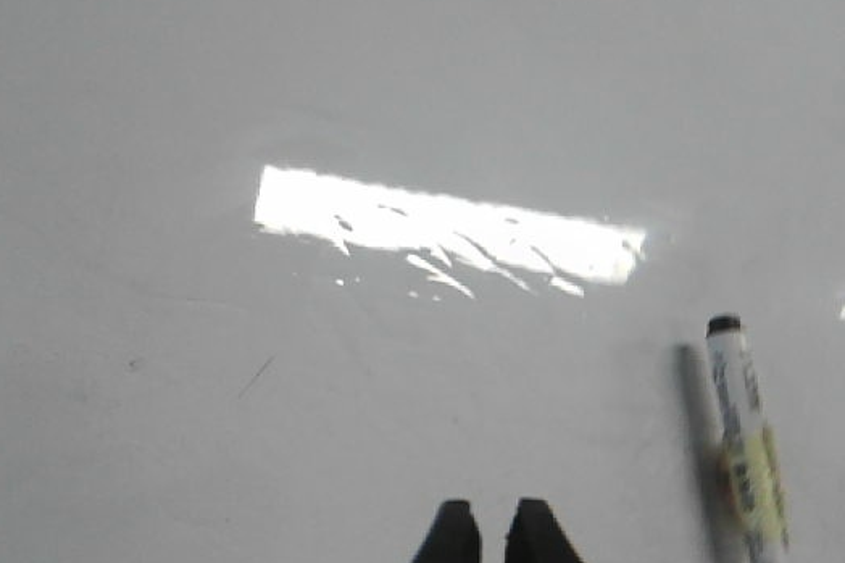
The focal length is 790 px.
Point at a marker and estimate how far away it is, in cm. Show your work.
Location: (749, 450)
Edge pixels: (729, 484), (778, 474)
Size in pixels = √((778 − 729)² + (484 − 474)²) = 50 px
Real size ≈ 2.0 cm
Distance from the camera = focal length × real size ÷ size in pixels = 790 × 2.0 ÷ 50 = 31.6 cm
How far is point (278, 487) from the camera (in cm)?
26.1
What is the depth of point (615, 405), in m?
0.320
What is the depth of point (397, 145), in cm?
30.6
